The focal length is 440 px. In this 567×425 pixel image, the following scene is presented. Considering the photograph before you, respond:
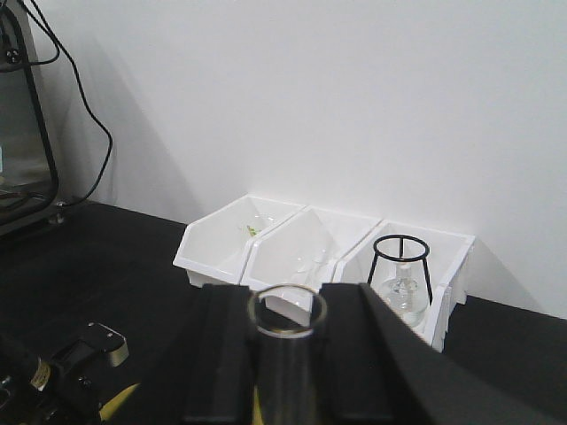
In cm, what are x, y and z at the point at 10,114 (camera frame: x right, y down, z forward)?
(-63.3, -19.6, 102.2)

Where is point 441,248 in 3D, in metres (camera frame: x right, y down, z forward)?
(0.261, 0.082, 0.728)

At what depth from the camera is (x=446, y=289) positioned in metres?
0.575

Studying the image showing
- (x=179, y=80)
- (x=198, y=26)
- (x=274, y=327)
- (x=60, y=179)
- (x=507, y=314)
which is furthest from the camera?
(x=60, y=179)

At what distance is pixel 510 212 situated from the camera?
2.191 feet

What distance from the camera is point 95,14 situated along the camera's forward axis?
3.391 ft

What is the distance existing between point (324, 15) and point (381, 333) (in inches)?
28.43

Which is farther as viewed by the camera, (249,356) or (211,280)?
(211,280)

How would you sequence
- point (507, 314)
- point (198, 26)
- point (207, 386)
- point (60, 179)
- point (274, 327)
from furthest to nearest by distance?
point (60, 179), point (198, 26), point (507, 314), point (274, 327), point (207, 386)

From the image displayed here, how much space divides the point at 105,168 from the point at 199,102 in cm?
42.6

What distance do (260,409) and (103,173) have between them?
1.236m

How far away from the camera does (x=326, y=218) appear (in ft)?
2.785

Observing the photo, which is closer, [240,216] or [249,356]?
[249,356]

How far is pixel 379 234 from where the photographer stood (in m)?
0.742

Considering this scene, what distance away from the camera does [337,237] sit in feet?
2.773

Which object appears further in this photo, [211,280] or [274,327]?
[211,280]

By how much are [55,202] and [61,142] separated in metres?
0.225

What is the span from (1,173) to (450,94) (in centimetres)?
99.5

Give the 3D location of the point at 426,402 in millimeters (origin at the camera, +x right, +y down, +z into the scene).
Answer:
(22, 31, 67)

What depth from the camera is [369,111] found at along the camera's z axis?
74.0 cm

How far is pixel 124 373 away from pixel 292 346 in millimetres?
613

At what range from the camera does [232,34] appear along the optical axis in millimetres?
842

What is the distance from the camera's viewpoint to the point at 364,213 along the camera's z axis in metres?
0.812
